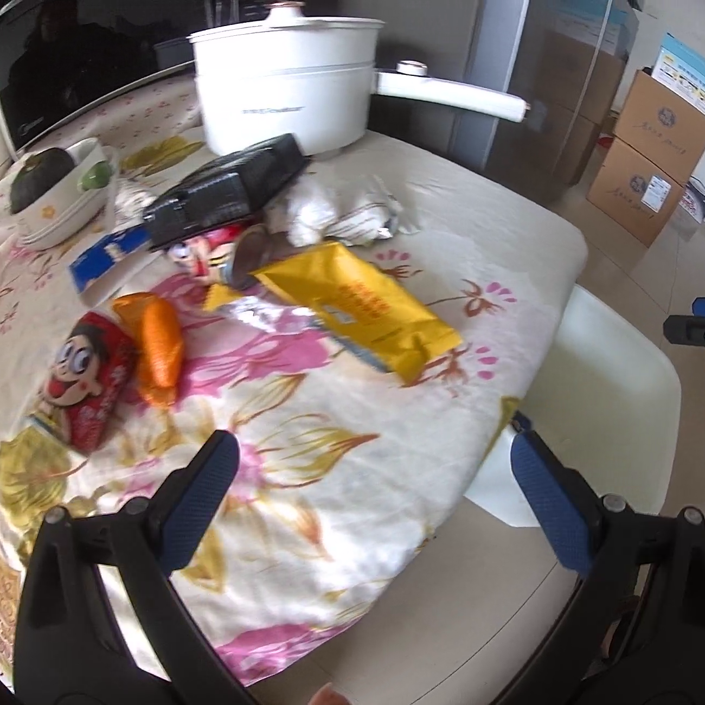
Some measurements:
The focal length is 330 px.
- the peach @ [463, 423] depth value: not in view
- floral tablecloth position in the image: [333, 433]
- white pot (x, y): [285, 80]
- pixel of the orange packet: [156, 347]
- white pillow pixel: no white pillow visible
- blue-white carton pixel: [106, 260]
